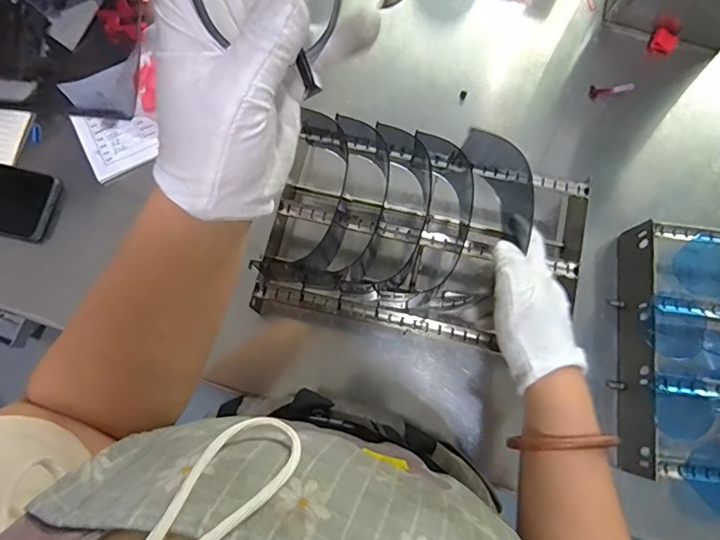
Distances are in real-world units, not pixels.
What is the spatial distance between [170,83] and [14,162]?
46.8 cm

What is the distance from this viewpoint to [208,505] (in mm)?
206

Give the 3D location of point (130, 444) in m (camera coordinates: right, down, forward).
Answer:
(-0.121, 0.092, 0.259)

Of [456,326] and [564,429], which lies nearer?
[564,429]

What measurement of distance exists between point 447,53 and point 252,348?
493mm

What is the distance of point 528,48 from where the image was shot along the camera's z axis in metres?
0.623

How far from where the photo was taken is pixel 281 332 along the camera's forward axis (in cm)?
75.2

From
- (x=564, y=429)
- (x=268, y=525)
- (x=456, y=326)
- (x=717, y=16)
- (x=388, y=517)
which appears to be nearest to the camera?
(x=268, y=525)

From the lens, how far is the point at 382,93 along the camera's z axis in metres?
0.595

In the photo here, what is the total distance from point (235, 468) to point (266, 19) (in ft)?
0.654

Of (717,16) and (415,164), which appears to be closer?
(415,164)

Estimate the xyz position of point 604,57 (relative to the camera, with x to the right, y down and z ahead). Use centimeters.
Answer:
(30.9, -26.8, 61.9)

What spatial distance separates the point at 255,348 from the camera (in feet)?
2.452

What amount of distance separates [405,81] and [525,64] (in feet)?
0.508

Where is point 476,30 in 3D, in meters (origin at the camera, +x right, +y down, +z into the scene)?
(0.148, -0.303, 0.620)

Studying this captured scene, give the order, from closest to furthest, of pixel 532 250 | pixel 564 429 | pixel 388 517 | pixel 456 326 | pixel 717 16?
pixel 388 517 → pixel 564 429 → pixel 532 250 → pixel 456 326 → pixel 717 16

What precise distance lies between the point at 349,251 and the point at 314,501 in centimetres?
29.4

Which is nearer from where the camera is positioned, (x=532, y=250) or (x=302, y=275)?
(x=532, y=250)

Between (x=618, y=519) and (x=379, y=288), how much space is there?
10.39 inches

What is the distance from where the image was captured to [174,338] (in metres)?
0.296

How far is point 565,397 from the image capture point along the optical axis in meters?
0.350

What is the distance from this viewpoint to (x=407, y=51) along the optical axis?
23.76 inches

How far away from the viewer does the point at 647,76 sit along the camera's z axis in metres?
0.620
